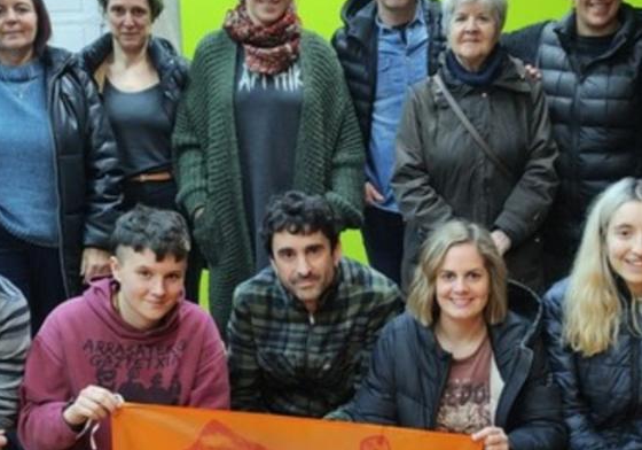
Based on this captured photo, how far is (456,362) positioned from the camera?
231 centimetres

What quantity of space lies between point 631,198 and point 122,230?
119 centimetres

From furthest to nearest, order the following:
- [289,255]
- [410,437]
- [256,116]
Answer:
[256,116] → [289,255] → [410,437]

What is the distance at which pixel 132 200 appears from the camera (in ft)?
9.70

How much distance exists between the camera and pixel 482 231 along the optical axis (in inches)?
89.6

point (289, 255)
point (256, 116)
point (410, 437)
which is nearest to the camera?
point (410, 437)

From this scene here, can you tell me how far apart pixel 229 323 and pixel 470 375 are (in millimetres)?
689

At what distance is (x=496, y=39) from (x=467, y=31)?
0.12 meters

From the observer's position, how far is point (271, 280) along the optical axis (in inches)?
97.2

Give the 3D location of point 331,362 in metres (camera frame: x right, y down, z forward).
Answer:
(0.03, 0.35, 2.47)

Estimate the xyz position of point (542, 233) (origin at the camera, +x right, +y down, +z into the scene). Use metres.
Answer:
(0.69, 0.03, 2.97)

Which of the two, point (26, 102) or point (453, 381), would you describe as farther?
point (26, 102)

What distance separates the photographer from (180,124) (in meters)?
2.89

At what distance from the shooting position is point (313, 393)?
99.8 inches

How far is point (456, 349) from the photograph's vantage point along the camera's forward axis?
7.57ft

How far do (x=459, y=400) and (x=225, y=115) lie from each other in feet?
3.57

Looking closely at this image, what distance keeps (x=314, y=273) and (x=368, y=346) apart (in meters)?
0.27

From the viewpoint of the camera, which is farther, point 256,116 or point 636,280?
point 256,116

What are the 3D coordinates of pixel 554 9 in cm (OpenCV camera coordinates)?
(103, -94, 429)

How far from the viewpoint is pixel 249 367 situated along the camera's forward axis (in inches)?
99.2

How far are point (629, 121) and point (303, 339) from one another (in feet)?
3.83

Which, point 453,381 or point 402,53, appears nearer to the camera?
point 453,381

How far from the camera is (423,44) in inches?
119
